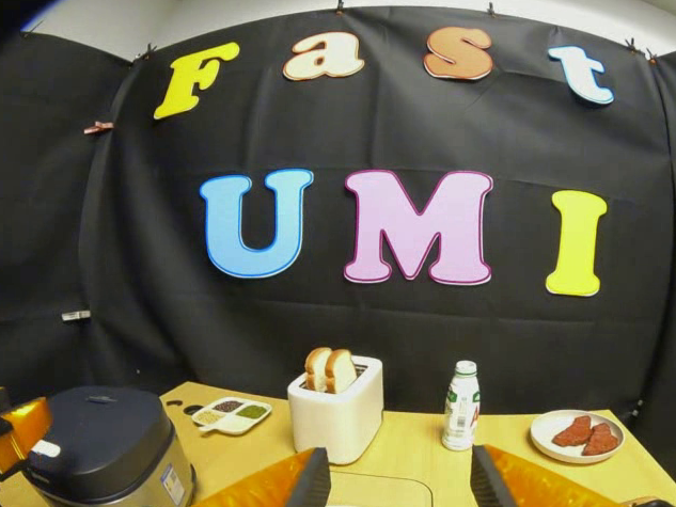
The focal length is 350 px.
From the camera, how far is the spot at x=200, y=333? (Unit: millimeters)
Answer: About 874 mm.
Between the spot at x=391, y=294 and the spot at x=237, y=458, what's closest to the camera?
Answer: The spot at x=237, y=458.
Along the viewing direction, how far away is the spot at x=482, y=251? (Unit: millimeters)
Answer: About 791 mm.
